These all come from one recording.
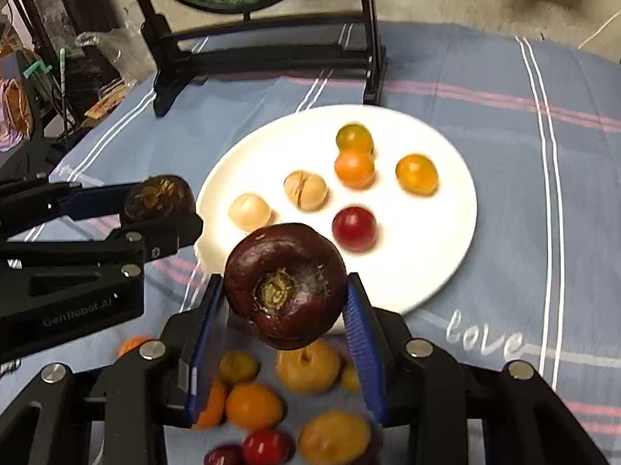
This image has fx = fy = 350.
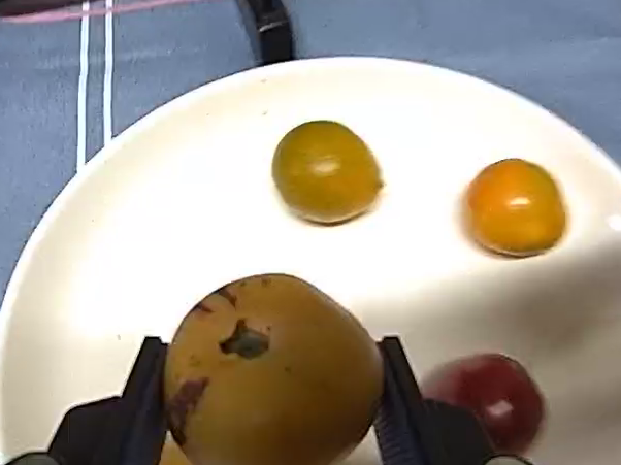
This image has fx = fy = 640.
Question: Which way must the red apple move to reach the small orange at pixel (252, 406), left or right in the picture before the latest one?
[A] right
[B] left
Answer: B

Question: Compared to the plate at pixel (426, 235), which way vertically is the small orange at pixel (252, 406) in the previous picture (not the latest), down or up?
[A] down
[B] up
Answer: A

